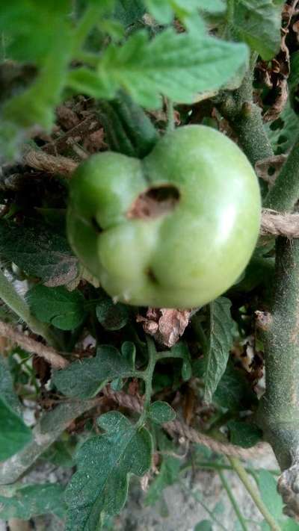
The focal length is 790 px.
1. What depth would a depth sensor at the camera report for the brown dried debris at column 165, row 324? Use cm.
Somewhere near 34.8 centimeters.
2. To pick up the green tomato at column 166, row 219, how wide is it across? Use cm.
Roughly 6.5 centimeters.
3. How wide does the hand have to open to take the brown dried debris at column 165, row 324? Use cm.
2.2 centimeters, roughly.
